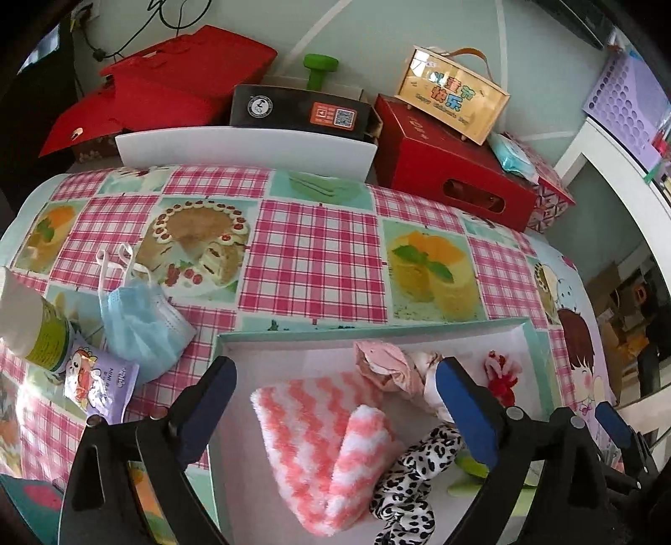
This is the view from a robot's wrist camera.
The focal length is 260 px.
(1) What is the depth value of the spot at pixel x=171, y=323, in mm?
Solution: 154 millimetres
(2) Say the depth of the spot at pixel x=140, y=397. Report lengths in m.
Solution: 0.139 metres
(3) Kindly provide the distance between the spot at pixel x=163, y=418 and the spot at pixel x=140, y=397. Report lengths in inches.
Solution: 4.8 inches
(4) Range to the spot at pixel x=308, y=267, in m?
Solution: 0.224 metres
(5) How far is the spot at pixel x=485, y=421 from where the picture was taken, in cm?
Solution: 6.5 centimetres
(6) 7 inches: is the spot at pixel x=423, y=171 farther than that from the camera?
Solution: Yes
